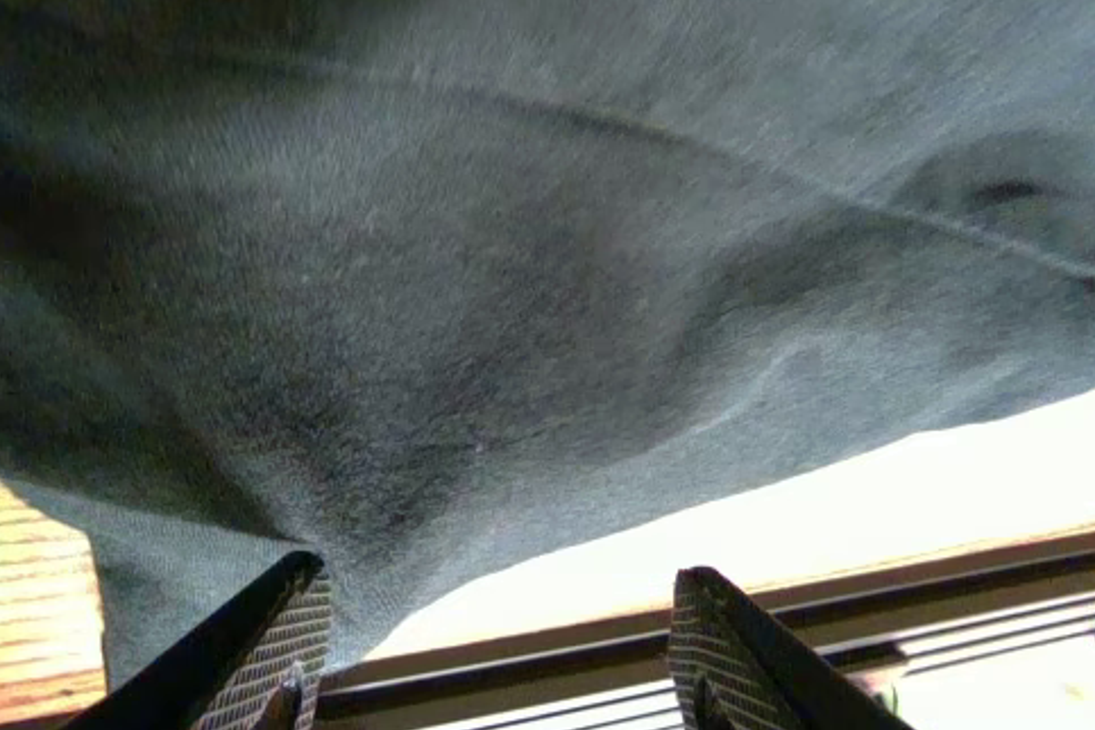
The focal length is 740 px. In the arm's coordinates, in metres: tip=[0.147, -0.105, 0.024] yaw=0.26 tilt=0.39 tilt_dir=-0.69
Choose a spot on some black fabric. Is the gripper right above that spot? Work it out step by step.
Black fabric: pixel (400, 245)
Spot straight below the gripper: (453, 404)
Gap right in the image ~ -0.004 m
Gap up in the image ~ 0.030 m
Image right, in the arm's axes = (cos(yaw), sin(yaw)) = (cos(0.26), sin(0.26)) = (0.966, 0.257)
Image up, in the arm's axes = (-sin(yaw), cos(yaw)) = (-0.257, 0.966)
Move = gap right * image right + gap up * image up = -0.004 * (0.966, 0.257) + 0.030 * (-0.257, 0.966) = (-0.012, 0.028) m
Target = tip + move = (0.147, -0.105) + (-0.012, 0.028) = (0.135, -0.077) m
Distance to move = sqrt((-0.012)**2 + 0.028**2) = 0.030 m
Lined up (within 0.02 m)? 0.030 >= 0.02, so no
